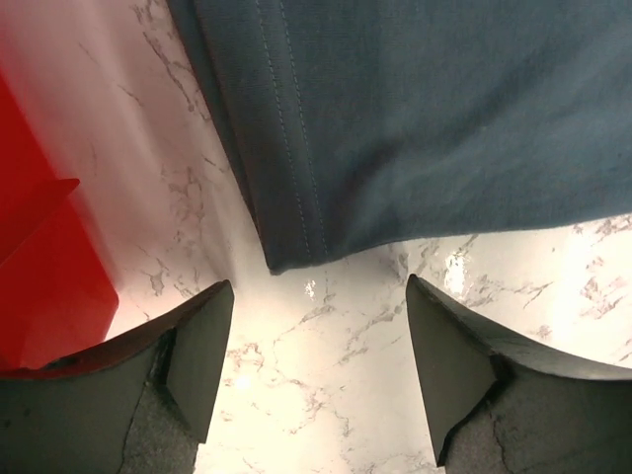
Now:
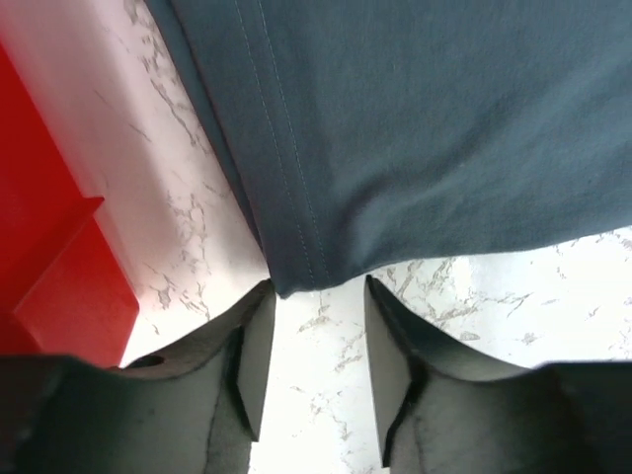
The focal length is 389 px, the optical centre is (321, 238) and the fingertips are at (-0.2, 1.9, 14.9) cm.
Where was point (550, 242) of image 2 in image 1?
[572, 220]
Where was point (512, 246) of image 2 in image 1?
[529, 223]
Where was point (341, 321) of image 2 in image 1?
[347, 311]
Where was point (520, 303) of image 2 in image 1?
[538, 294]
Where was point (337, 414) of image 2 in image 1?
[339, 409]
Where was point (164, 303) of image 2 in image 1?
[157, 289]
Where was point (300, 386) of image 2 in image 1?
[301, 380]
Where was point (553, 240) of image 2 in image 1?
[575, 218]
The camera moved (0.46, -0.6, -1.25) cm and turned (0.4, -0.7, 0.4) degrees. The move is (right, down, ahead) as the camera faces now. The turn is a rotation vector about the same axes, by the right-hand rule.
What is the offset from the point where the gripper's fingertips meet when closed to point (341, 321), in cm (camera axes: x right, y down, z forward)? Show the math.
Match in image 1: (347, 311)
Lens distortion: small, but the shift is too small to rely on once the turn is undone
Estimated depth ≈ 17.9 cm
Right of the camera = (x − centre x) × depth ÷ focal length = (341 − 321) × 17.9 ÷ 389 = 0.9 cm
Down from the camera = (y − centre y) × depth ÷ focal length = (321 − 238) × 17.9 ÷ 389 = 3.8 cm
Offset = (right, down, depth) − fingertips = (0.9, 3.8, 17.9) − (-0.2, 1.9, 14.9) = (1.1, 1.9, 3.0) cm
Would closing now pinch that exact spot? no
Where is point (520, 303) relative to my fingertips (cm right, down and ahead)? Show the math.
Match in image 1: (538, 294)
Lens distortion: small
Without the rotation = (538, 294) rotated by (-0.4, 0.7, -0.4) degrees = (545, 296)
Disparity in x = 545 − 520 = 25 px
Pixels from centre = 545 − 321 = 224 px
Depth = (focal length × move right − pixels from centre × move ahead) ÷ disparity = (389 × 0.46 − 224 × (-1.25)) ÷ 25 = (178.94 − (-280)) ÷ 25 = 458.94 ÷ 25 = 18.4 cm
Right of the camera = (x − centre x) × depth ÷ focal length = (520 − 321) × 18.4 ÷ 389 = 9.4 cm
Down from the camera = (y − centre y) × depth ÷ focal length = (303 − 238) × 18.4 ÷ 389 = 3.1 cm
Offset = (right, down, depth) − fingertips = (9.4, 3.1, 18.4) − (-0.2, 1.9, 14.9) = (9.6, 1.2, 3.5) cm
Would closing now pinch that exact spot? no
